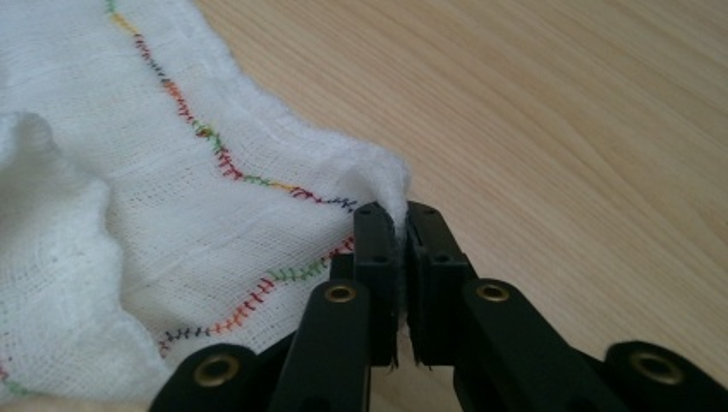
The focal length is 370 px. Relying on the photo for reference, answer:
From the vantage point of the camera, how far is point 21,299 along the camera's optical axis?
0.08 metres

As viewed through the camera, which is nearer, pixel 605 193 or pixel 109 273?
pixel 109 273

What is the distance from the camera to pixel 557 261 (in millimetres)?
132

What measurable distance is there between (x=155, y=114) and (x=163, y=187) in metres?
0.03

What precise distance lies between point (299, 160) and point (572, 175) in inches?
4.31

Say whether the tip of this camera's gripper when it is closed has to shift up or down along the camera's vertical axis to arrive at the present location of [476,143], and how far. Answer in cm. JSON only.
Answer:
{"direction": "up", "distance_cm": 3.4}

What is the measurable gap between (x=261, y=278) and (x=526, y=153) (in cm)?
11.4

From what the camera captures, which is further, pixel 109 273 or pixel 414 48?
pixel 414 48

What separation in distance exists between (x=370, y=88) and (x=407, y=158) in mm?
35

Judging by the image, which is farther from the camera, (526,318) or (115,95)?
(115,95)

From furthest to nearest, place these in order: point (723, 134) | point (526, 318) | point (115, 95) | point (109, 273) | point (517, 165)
point (723, 134), point (517, 165), point (115, 95), point (109, 273), point (526, 318)

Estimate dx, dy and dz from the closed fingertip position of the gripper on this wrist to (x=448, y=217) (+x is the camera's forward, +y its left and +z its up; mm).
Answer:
(21, -22, 5)

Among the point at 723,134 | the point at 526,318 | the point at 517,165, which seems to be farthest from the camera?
the point at 723,134

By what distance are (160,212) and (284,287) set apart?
0.127ft

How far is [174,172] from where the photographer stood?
106 millimetres

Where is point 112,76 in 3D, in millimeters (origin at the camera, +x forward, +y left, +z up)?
(121, 82, 43)

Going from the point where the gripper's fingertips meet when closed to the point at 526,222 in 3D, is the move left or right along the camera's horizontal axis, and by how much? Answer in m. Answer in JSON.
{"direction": "right", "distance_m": 0.051}

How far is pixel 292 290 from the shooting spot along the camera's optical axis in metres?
0.10

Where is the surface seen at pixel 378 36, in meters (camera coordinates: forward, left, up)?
(0.164, -0.007, 0.075)

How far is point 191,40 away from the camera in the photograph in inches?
5.40

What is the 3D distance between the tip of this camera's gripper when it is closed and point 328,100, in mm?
64

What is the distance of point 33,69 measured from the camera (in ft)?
0.38

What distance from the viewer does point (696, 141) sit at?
16.9 centimetres

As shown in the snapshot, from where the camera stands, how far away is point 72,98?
0.11 metres

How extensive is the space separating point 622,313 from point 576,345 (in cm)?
2.3

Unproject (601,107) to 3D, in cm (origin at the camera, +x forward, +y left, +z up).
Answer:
(16.8, -10.9, 4.5)

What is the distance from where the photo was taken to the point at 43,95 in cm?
11.0
